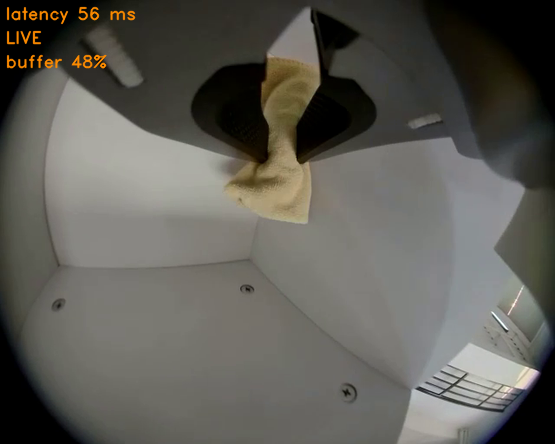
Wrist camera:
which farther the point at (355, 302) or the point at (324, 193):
point at (324, 193)
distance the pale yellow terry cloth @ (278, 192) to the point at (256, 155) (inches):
1.2
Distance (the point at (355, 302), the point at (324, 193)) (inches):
3.6
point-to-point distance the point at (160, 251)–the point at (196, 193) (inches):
2.9
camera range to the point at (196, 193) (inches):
4.8
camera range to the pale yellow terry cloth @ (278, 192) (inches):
3.8
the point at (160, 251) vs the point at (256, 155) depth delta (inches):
0.9
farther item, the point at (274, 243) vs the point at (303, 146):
point at (274, 243)
